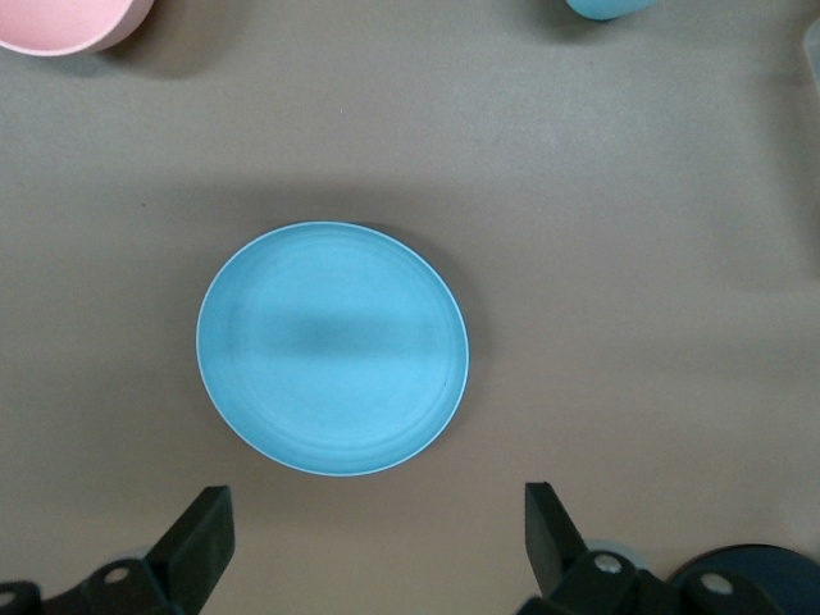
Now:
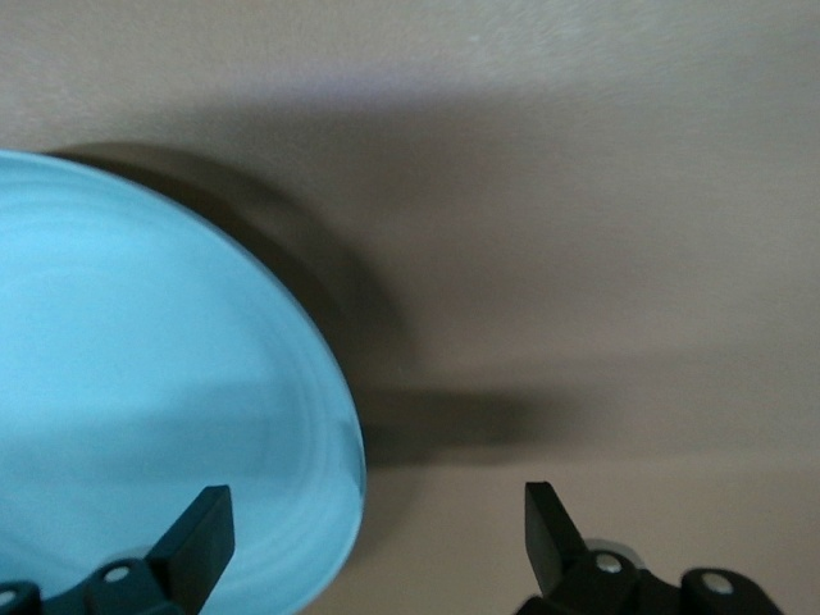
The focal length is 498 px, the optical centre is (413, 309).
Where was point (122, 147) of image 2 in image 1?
[386, 226]
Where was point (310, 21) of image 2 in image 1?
[480, 193]
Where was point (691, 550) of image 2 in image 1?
[608, 454]
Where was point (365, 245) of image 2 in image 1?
[482, 282]
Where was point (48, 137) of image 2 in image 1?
[355, 217]
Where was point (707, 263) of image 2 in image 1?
[623, 309]
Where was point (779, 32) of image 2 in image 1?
[652, 226]
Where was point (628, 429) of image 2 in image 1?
[584, 383]
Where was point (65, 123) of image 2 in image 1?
[365, 213]
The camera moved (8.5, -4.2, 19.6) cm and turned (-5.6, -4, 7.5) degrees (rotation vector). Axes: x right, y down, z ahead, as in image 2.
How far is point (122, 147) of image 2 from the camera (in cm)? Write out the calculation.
In image 1: (386, 226)
Lens distortion: small
Corrected for the turn = (386, 226) rotated by (5.6, 4, -7.5) degrees = (406, 177)
Shift in x = 406 - 122 = 284 px
Pixels from centre = 406 - 413 = -7 px
Depth = (focal length · move right - pixels from centre · move ahead) / shift = (498 · 8.5 - (-7) · 19.6) / 284 = (4233 - (-137.2)) / 284 = 4370.2 / 284 = 15.4 cm
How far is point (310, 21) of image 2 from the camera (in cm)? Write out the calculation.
In image 1: (480, 193)
Lens distortion: small
Corrected for the turn = (480, 193) rotated by (5.6, 4, -7.5) degrees = (499, 128)
Shift in x = 499 - 310 = 189 px
Pixels from centre = 499 - 413 = 86 px
Depth = (focal length · move right - pixels from centre · move ahead) / shift = (498 · 8.5 - 86 · 19.6) / 189 = (4233 - 1685.6) / 189 = 2547.4 / 189 = 13.5 cm
